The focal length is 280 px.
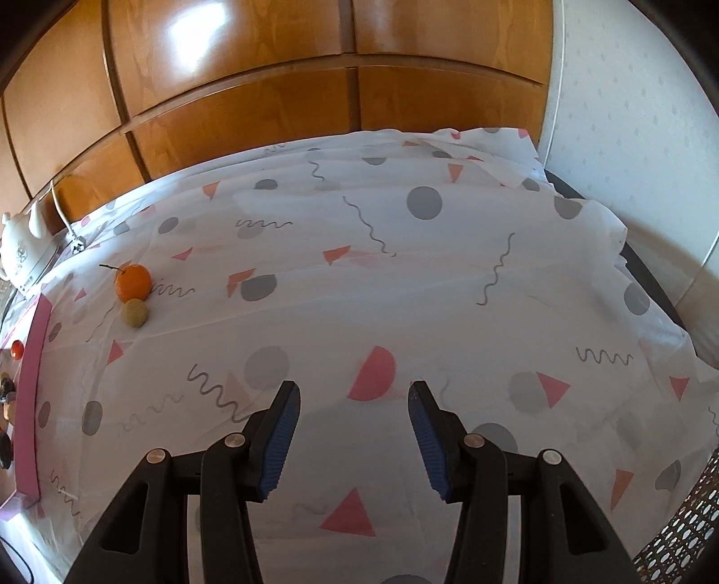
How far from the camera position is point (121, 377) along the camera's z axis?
15.8 cm

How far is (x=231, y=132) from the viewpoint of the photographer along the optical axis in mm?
338

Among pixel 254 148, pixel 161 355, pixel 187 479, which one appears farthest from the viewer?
pixel 254 148

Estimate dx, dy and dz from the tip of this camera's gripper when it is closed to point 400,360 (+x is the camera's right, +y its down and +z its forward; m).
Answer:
(0.027, -0.009, 0.031)

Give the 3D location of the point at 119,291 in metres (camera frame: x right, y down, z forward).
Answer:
(-0.218, -0.021, 0.190)

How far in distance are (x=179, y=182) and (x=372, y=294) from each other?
379mm

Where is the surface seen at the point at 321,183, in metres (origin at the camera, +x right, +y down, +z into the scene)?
(-0.036, -0.148, 0.288)

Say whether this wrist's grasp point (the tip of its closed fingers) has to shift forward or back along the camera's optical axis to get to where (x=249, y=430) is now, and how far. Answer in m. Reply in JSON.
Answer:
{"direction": "back", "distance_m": 0.046}

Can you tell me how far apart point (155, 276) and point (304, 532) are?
0.865 feet

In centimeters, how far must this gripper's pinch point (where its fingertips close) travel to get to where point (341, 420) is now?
2.3

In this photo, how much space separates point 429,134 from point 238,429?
0.444 meters

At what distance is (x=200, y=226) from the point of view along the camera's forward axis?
0.903ft

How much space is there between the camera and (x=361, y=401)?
145 mm

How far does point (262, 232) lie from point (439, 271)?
17.1 centimetres

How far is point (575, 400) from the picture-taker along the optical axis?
13.0 centimetres

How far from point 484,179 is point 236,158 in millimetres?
360

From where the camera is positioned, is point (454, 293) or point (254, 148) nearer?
point (454, 293)

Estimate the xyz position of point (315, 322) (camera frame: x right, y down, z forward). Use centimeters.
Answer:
(-2.5, 0.6, 18.1)

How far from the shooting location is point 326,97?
323 mm

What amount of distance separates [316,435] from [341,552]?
0.065m

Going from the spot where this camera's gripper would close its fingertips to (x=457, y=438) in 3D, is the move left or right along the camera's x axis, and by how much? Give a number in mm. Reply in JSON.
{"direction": "right", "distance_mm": 32}

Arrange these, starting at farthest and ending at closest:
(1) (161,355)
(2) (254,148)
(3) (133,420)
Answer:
(2) (254,148), (1) (161,355), (3) (133,420)

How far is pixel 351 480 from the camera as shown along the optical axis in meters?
0.119

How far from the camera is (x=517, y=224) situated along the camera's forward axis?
0.648ft

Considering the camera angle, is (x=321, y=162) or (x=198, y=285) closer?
(x=198, y=285)

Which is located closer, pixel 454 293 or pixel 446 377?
pixel 446 377

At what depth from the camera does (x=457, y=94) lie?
1.065 feet
